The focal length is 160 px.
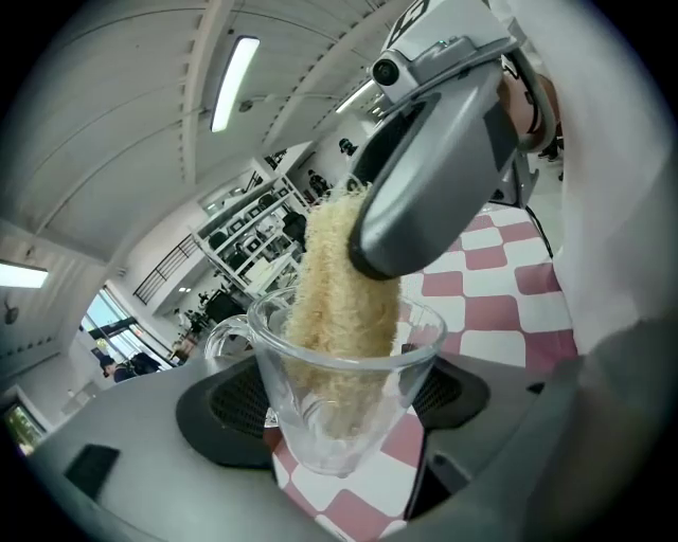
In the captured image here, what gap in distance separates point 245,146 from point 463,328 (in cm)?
414.1

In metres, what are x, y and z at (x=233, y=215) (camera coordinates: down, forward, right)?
(-1.036, 2.568, -1.976)

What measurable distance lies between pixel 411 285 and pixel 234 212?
3.14 meters

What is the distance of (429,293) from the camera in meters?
0.30

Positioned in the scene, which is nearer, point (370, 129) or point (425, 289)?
point (425, 289)

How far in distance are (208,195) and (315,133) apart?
6.27m

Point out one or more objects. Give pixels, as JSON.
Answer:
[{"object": "pale loofah scrubber", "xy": [342, 308]}, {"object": "clear glass cup", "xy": [340, 398]}]

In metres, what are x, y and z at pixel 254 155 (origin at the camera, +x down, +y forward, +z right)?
(-2.533, 2.792, -1.855)

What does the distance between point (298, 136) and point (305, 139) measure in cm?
25.7

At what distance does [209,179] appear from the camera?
2239 mm

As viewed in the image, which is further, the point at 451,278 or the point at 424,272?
the point at 424,272

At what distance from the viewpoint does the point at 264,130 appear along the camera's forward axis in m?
2.49

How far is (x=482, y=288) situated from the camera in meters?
0.23

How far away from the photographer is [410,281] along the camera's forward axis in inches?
14.10

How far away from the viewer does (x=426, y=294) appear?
303mm

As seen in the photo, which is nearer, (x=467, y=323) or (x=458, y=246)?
(x=467, y=323)

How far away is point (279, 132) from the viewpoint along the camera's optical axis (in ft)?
8.64

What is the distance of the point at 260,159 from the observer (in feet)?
9.43
